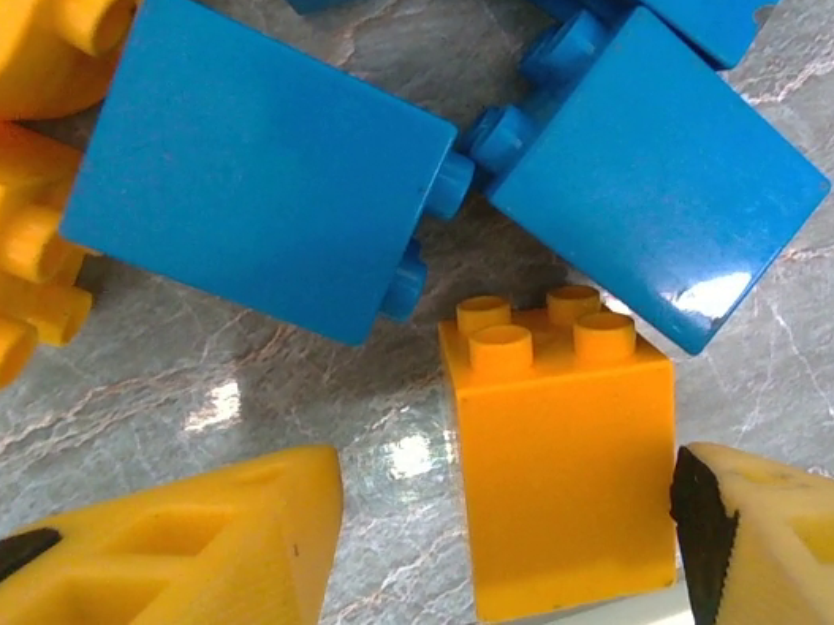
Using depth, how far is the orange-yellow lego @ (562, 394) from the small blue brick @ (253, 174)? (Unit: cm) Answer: 5 centimeters
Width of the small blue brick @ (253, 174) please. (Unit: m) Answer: 0.04 meters
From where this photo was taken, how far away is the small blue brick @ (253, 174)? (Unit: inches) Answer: 3 inches
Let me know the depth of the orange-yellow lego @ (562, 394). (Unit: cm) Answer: 9 centimeters
